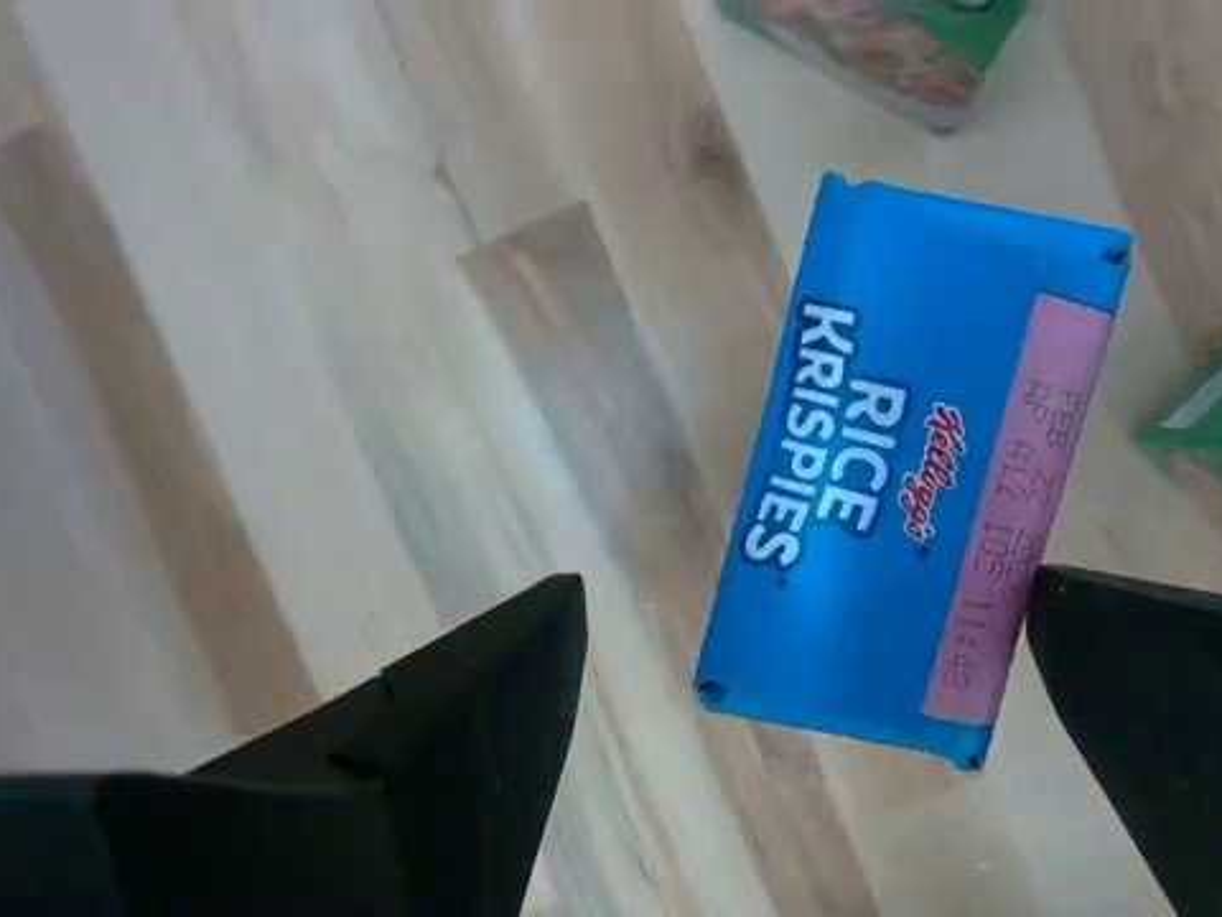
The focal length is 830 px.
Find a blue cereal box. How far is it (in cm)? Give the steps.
Position in the image: (955, 291)
Endpoints: (844, 736), (979, 205)
Size in pixels = √((979 - 844)² + (736 - 205)²) = 548 px
True size ≈ 6.9 cm
Distance = focal length × true size / size in pixels = 830 × 6.9 / 548 = 10.5 cm
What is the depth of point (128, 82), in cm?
23.9
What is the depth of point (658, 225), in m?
0.230
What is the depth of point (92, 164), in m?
0.241
